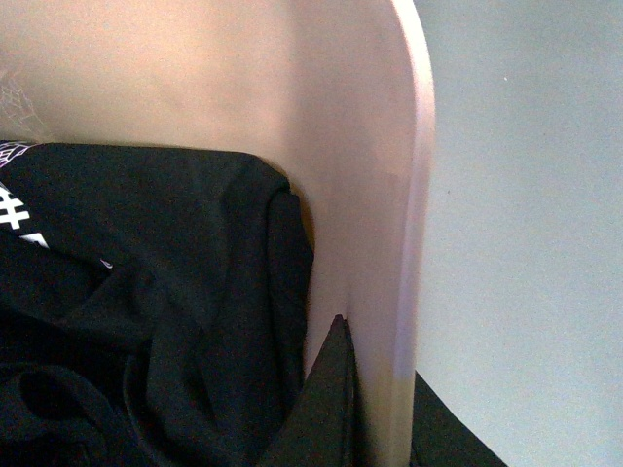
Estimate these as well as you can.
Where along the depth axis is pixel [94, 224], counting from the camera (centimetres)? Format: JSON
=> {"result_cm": 20.1}
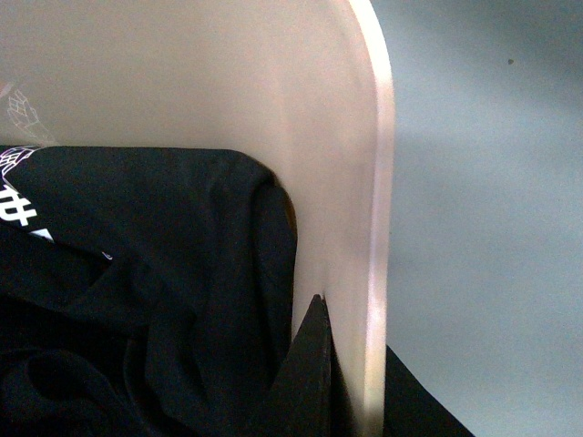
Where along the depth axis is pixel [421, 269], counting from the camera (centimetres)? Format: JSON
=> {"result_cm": 37.0}
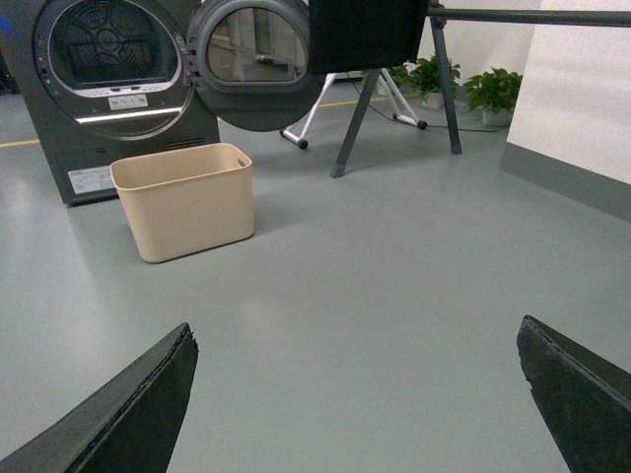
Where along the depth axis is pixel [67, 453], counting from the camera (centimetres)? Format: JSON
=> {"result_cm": 6.1}
